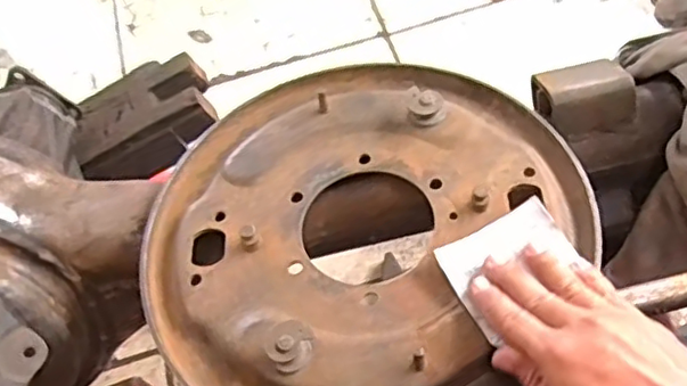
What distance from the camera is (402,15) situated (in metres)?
1.045

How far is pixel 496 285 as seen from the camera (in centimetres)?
40.8

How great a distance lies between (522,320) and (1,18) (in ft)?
3.416

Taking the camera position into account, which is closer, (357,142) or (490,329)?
(490,329)

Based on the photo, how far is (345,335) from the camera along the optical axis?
0.418 m

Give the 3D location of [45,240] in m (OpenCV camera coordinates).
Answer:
(-0.202, 0.033, 0.483)

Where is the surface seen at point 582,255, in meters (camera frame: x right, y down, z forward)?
(0.155, 0.040, 0.428)

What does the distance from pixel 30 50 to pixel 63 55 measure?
2.09 inches

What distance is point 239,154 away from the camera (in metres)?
0.507

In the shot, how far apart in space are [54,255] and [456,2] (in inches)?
29.12

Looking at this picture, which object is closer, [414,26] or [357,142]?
[357,142]

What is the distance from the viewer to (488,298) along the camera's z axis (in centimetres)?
40.4

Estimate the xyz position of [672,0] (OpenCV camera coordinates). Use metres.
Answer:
(0.279, -0.163, 0.564)

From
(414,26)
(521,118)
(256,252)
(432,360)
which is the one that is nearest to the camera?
(432,360)

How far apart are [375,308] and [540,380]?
0.379ft

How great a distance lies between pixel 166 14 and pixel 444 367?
2.846ft

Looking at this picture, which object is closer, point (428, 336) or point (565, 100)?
point (428, 336)

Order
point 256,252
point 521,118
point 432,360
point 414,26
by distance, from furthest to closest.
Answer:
point 414,26 > point 521,118 > point 256,252 > point 432,360

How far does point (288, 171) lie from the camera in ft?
1.623

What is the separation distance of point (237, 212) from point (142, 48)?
0.677m

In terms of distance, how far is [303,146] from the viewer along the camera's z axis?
0.507 m

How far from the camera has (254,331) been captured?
423 mm

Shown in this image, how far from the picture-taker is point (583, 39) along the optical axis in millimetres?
987
